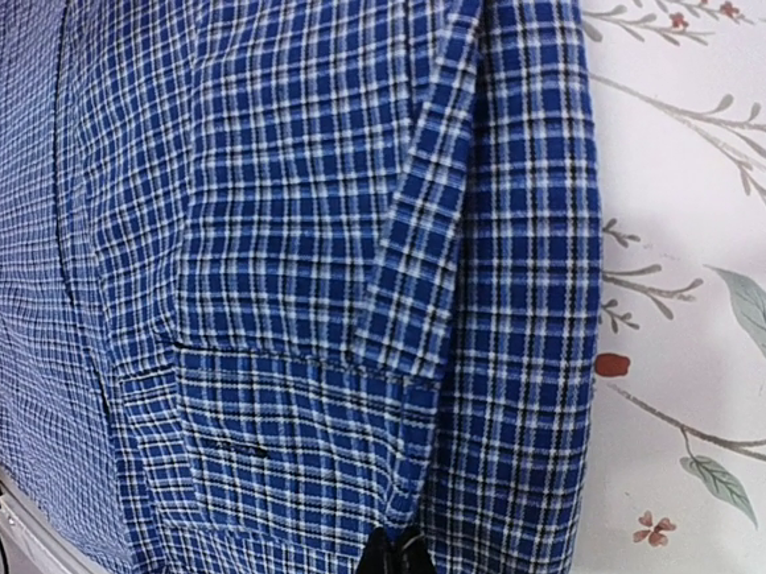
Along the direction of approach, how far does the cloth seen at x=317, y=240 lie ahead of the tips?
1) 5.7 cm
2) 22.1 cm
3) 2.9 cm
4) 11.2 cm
3
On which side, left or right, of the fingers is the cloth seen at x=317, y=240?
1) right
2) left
2
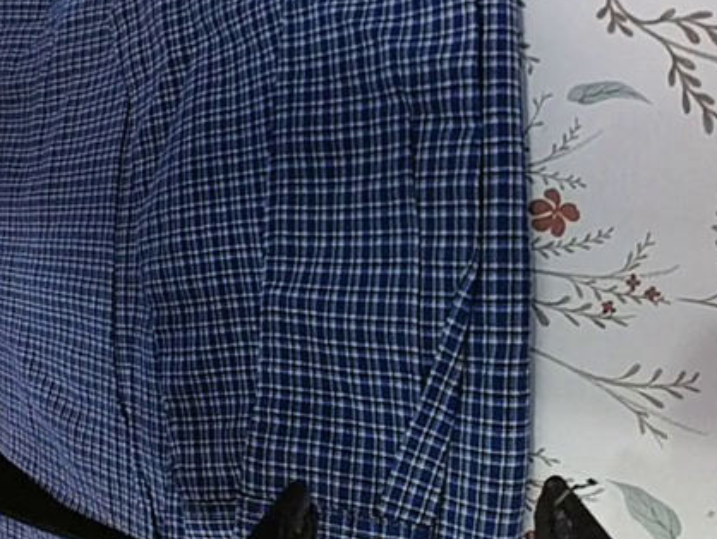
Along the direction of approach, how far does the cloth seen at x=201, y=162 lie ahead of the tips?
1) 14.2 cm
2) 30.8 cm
1
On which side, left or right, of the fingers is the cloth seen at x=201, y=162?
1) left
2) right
1
